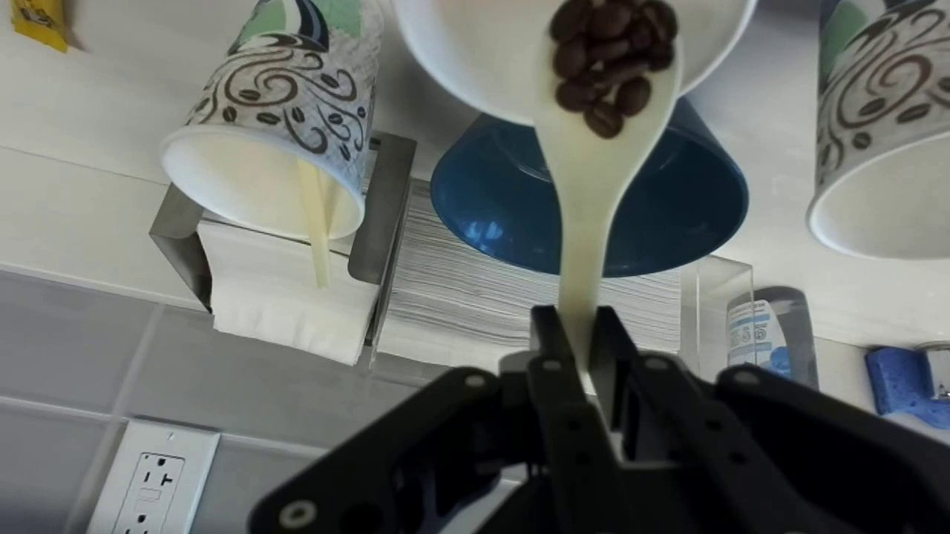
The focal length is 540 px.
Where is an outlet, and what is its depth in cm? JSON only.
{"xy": [152, 484], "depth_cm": 41.8}
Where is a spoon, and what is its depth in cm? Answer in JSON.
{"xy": [585, 222], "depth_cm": 15.9}
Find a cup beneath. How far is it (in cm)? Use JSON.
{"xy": [497, 206], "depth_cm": 37.3}
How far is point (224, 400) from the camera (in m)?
0.45
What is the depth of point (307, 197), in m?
0.27
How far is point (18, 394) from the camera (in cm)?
42.1
